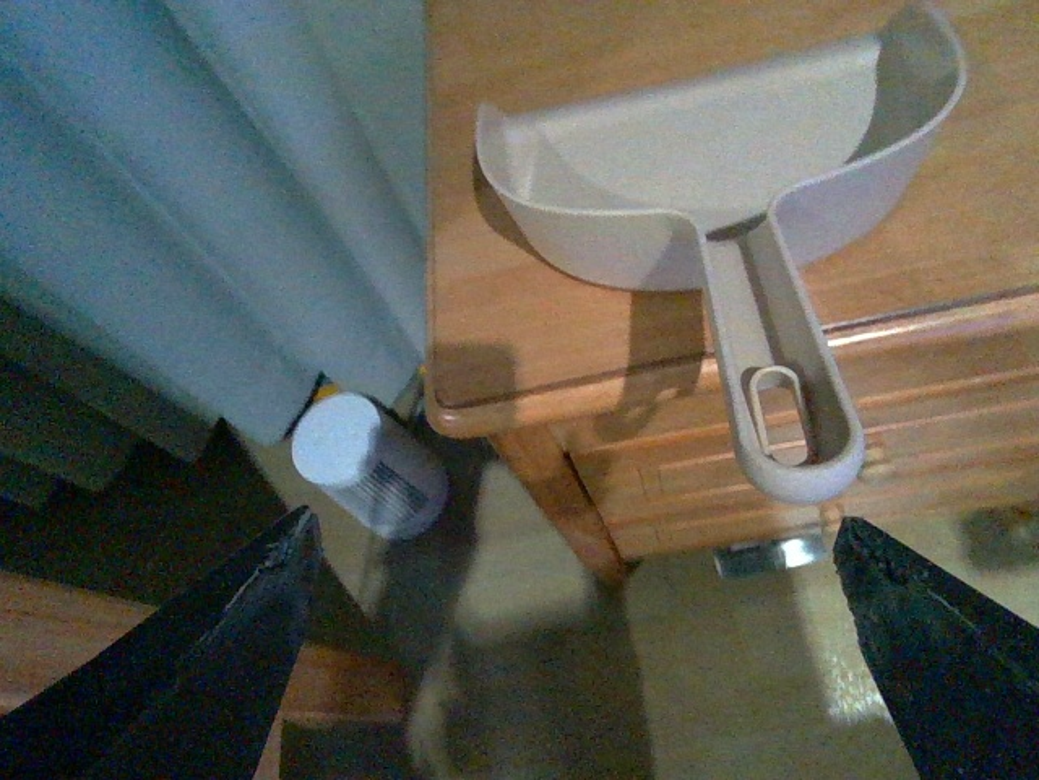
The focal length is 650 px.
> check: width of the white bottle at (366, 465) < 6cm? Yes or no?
no
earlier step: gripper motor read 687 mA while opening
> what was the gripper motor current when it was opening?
687 mA
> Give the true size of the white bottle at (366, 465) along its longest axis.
21.4cm
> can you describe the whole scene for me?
a light-coloured dustpan sits on a wooden piece of furniture with its handle sticking out over the edge. to the left there's a pale curtain, with a white cylindrical container on the floor below it. two dark gripper fingers come in from the bottom corners.
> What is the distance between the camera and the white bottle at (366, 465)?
70.9cm
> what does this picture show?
a pale plastic dustpan lies on top of a wooden cabinet, with two dark gripper fingers reaching in from the bottom of the view.
